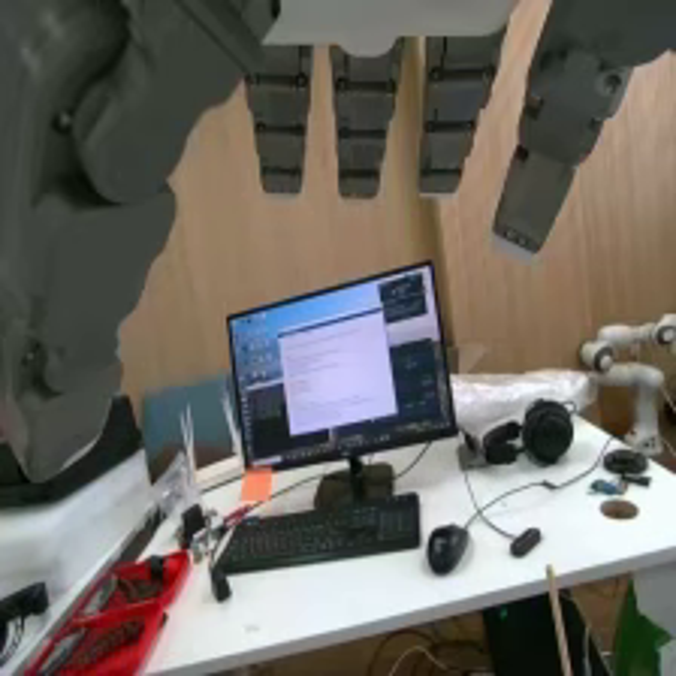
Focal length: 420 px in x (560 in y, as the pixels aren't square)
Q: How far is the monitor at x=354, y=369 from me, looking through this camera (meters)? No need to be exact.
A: 1.02 m
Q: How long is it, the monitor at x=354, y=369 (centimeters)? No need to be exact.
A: 53 cm
